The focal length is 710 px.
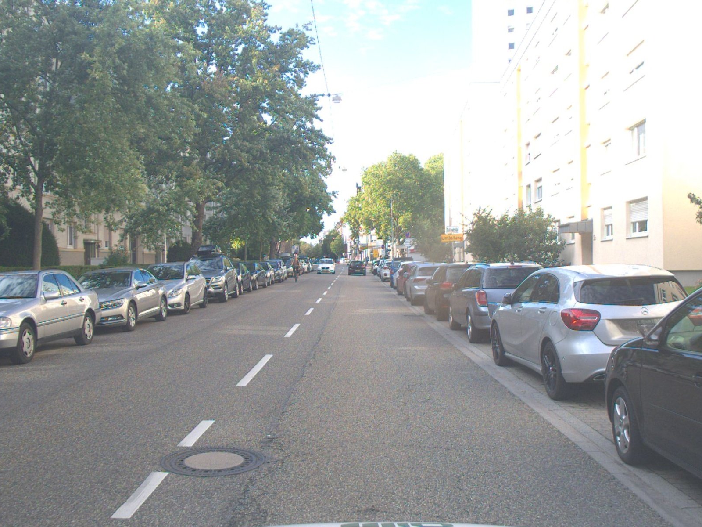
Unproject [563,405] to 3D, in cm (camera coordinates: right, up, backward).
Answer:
(229, -146, -762)

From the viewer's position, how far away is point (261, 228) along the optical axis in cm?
6790

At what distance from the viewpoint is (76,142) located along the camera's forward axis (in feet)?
75.5

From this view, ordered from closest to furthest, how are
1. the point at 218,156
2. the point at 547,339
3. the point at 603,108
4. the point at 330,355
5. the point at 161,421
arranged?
the point at 161,421 → the point at 547,339 → the point at 330,355 → the point at 603,108 → the point at 218,156

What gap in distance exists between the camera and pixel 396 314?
2137cm

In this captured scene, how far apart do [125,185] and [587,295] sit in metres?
18.4

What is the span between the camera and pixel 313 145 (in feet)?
158

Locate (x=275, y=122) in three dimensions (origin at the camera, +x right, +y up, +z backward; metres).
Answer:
(-5.55, 9.86, -52.21)

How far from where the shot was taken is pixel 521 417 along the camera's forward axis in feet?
22.9

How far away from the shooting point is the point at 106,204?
22.6 m

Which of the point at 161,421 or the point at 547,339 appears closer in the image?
the point at 161,421

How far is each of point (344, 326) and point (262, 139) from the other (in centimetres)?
3598

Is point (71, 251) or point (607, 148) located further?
point (71, 251)

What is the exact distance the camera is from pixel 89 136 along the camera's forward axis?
25401 mm

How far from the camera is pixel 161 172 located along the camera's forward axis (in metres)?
41.7

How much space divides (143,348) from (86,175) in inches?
485

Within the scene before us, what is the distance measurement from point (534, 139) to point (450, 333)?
3386 cm

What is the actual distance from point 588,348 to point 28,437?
5435 millimetres

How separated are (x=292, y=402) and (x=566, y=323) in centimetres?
311

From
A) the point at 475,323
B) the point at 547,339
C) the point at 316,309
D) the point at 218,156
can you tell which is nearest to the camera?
the point at 547,339

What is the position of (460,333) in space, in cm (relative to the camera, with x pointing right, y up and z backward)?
(239, -145, -1545)

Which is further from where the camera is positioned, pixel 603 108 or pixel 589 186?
pixel 589 186

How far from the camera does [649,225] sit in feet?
82.7
